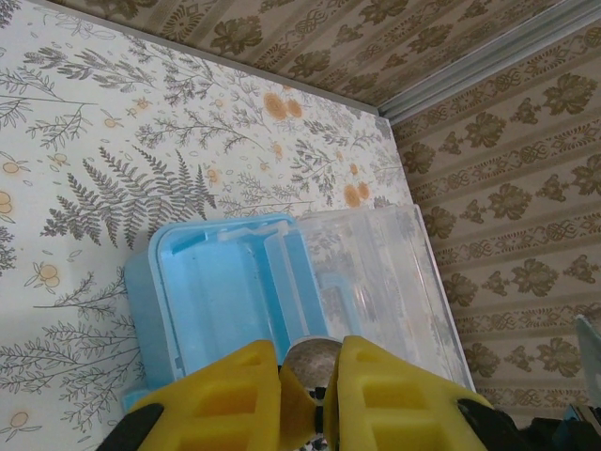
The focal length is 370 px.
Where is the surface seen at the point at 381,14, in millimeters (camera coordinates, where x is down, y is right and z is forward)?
(-282, 104, 484)

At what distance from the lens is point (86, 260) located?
28.1cm

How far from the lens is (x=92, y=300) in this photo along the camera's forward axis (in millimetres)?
276

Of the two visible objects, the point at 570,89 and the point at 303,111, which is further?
the point at 570,89

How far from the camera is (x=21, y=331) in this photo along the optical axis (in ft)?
0.790

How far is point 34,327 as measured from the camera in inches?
9.69

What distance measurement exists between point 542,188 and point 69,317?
27.54 inches

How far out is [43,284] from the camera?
0.257m

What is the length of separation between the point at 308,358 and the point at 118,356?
24.4 centimetres

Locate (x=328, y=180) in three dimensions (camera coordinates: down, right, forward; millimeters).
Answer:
(-67, 36, 544)

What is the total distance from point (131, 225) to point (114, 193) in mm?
31

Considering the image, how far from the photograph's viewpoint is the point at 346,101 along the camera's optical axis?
674 mm

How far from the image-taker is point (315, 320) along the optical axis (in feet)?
1.145

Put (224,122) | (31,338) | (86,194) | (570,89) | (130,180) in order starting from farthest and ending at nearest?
(570,89) → (224,122) → (130,180) → (86,194) → (31,338)

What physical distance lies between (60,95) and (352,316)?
40.4 centimetres

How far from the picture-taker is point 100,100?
324 millimetres

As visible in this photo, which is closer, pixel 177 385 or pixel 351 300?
pixel 177 385
